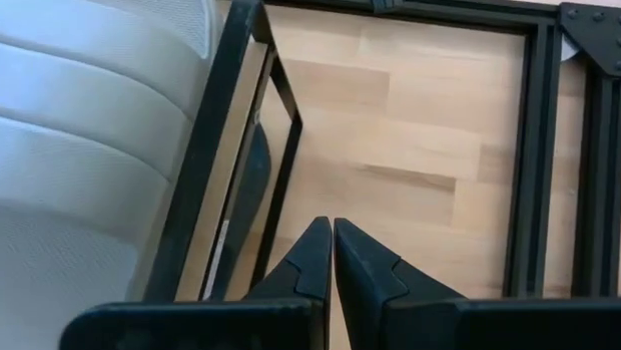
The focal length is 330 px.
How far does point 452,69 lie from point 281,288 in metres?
0.301

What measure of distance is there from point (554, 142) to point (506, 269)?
12.1 centimetres

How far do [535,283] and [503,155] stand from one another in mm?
109

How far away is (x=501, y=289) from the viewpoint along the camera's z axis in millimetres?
277

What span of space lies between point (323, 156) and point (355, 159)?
0.029 meters

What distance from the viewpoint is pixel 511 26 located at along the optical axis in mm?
298

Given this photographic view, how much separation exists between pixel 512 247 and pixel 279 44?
27.4cm

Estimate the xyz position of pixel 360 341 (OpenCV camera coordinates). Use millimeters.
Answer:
(11, 38, 75)

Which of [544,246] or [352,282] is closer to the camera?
[352,282]

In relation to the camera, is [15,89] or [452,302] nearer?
[452,302]

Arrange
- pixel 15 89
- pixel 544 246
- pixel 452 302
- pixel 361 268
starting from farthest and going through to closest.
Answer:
pixel 544 246, pixel 15 89, pixel 361 268, pixel 452 302

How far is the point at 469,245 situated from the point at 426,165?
0.078m

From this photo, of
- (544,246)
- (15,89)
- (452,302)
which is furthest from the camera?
(544,246)

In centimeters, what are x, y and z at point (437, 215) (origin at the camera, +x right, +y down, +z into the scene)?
(11.1, 3.5, 28.8)

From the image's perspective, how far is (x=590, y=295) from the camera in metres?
0.260

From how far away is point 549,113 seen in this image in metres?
0.276

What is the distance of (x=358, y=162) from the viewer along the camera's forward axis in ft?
0.972

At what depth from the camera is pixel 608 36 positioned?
0.923 feet

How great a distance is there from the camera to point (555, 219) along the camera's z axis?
283 mm

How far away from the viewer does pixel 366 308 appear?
0.069 metres

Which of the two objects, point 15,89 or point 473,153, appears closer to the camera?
point 15,89

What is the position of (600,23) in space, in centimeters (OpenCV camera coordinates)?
(25.0, -13.1, 28.3)

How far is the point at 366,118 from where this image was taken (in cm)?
30.1
